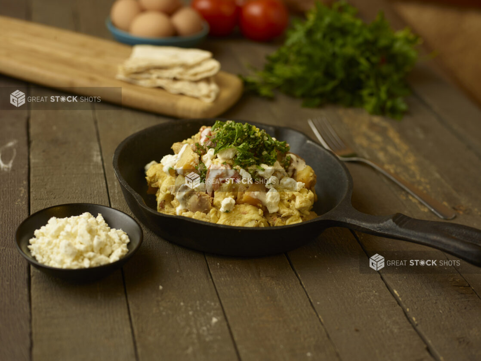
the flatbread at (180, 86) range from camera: 83.9 cm.
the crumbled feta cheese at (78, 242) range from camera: 54.9 cm.
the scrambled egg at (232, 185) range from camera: 60.7 cm.
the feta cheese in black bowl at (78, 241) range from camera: 54.8 cm.
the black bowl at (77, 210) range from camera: 60.4 cm.
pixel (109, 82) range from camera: 85.3 cm.
